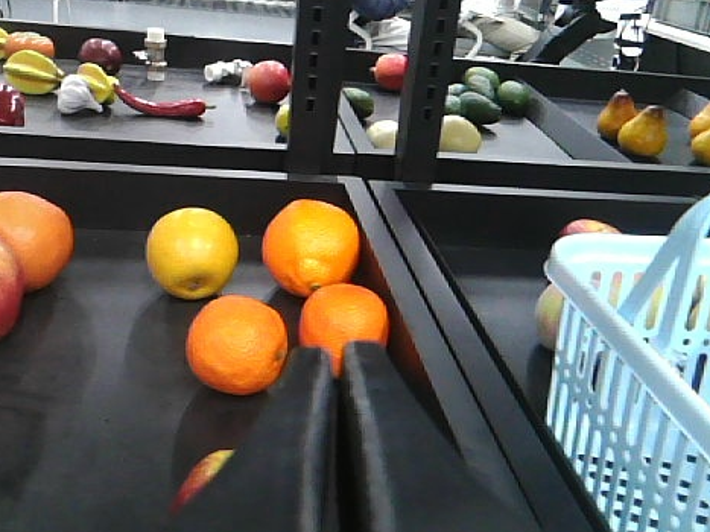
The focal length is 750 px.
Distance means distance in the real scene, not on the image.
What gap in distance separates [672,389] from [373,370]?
317 millimetres

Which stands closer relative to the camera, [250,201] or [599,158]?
[250,201]

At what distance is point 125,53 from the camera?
1.480 meters

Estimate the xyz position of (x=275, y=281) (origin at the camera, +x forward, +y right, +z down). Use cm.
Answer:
(74.8, -7.9, 1.6)

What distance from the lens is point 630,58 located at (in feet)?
7.881

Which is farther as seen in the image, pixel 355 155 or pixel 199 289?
pixel 355 155

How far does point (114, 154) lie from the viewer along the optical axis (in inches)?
34.83

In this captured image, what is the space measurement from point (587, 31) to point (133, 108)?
6.137 feet

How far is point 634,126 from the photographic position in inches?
50.80

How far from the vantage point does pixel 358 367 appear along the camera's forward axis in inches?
4.29

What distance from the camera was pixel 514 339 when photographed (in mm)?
714

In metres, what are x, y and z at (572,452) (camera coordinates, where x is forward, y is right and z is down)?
(0.520, 0.144, 0.123)

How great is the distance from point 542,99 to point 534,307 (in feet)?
2.597

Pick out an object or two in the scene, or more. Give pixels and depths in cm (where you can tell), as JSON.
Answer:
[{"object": "red apple", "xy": [204, 475]}, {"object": "basket", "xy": [659, 408], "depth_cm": 41.8}]

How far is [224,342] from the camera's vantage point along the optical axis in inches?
21.53

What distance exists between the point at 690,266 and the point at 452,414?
0.569 ft

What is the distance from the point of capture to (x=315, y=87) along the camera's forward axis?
820 mm

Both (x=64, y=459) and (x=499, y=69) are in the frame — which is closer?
(x=64, y=459)
